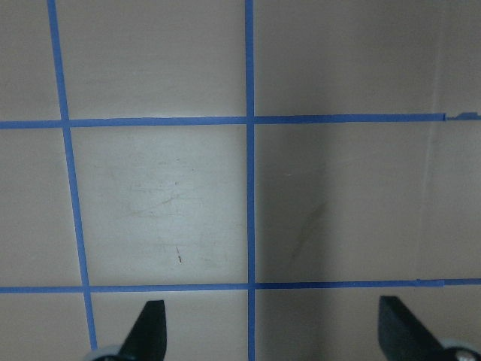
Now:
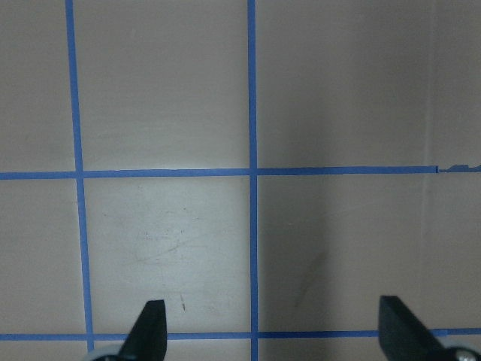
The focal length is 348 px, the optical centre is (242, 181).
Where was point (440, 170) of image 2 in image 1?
[447, 118]
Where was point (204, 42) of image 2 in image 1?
out of view
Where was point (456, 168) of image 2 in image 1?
[465, 115]
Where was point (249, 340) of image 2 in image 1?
[246, 291]
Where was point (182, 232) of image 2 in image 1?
[176, 183]
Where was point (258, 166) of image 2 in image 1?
[256, 114]
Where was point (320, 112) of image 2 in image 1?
[323, 54]
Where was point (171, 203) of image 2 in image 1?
[164, 153]
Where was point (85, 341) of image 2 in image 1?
[81, 293]
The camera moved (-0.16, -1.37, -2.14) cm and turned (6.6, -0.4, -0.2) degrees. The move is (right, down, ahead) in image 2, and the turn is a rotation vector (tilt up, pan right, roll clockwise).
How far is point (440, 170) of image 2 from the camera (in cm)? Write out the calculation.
Same point in image 1: (447, 118)
Lens distortion: small
Without the rotation = (447, 118) rotated by (-6.6, 0.4, 0.2) degrees = (448, 159)
Shift in y = 159 − 170 = -11 px
Pixels from centre = 159 − 181 = -22 px
Depth = (focal length × move down − pixels from centre × move ahead) ÷ shift = (348 × (-1.37) − (-22) × (-2.14)) ÷ (-11) = (-476.76 − 47.08) ÷ (-11) = -523.84 ÷ (-11) = 47.6 cm
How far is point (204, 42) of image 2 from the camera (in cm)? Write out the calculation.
Same point in image 1: out of view, so can't triangulate
Depth ≈ 46.2 cm
